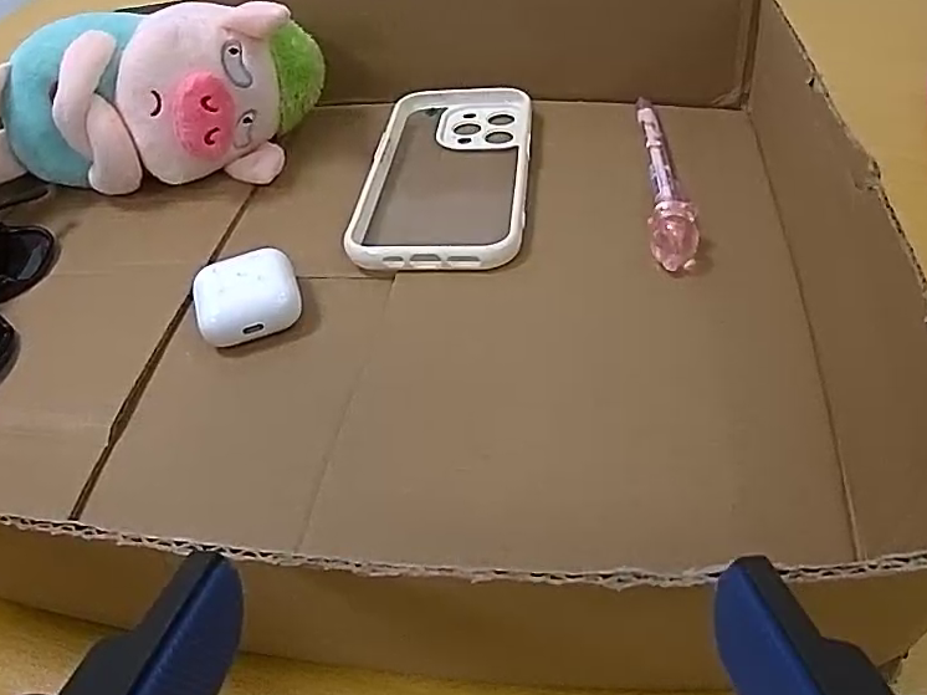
How broad is the white earbud case at (249, 299)? Reply in plain English. Answer: The white earbud case at (249, 299): about 4.5cm.
Which one is deeper in the image, the shallow cardboard box or the cream phone case at (447, 197)? Reply in plain English. Answer: Farther: the cream phone case
Does the white earbud case at (249, 299) or the pig plush sit farther from the camera? Reply in plain English. Answer: That would be the pig plush.
